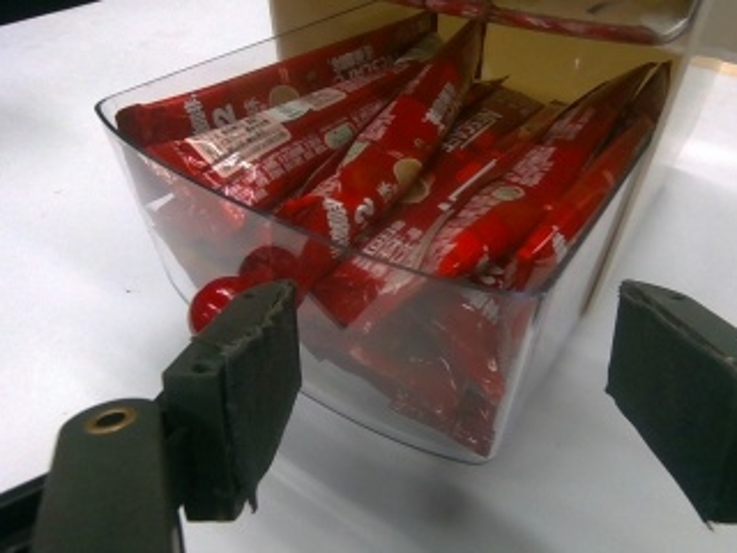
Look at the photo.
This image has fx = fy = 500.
<question>Estimate depth: point [717, 167].
Options: 9.8 inches | 20.4 inches</question>
<answer>9.8 inches</answer>
<question>At what distance from the camera does point [201, 464] appear?
Options: 1.4 inches | 5.5 inches | 0.7 inches | 2.7 inches</question>
<answer>2.7 inches</answer>
<question>Compute the norm of the vector from point [337, 448] to point [708, 388].
Options: 9.1 inches | 4.2 inches</question>
<answer>4.2 inches</answer>
<question>Work out how far point [12, 443] is from the camera's viewpoint.
Options: 3.7 inches | 17.7 inches | 10.4 inches | 6.2 inches</question>
<answer>6.2 inches</answer>
<question>What is the distance between the camera and point [708, 388]?
Options: 3.9 inches | 1.8 inches | 2.7 inches</question>
<answer>2.7 inches</answer>
